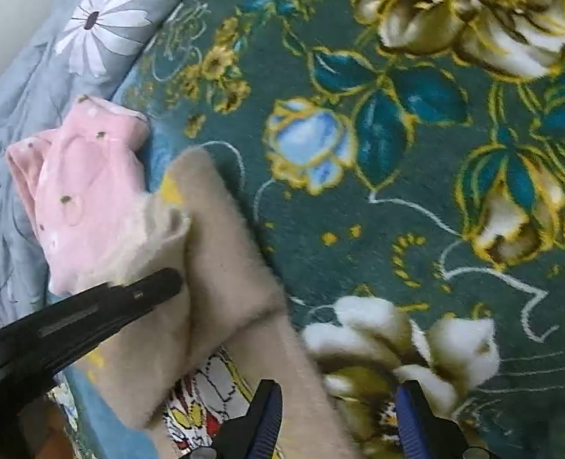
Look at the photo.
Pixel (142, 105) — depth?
About 41.4 cm.
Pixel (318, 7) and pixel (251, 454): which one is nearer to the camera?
Pixel (251, 454).
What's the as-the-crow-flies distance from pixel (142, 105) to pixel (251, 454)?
About 43.6 cm.
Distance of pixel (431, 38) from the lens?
About 19.6 cm.
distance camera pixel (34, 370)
About 11.6 cm.
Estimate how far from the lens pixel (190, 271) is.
About 25.5 cm.
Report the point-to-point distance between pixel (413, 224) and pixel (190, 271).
About 15.7 cm.
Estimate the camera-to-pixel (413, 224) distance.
About 20.2 cm.
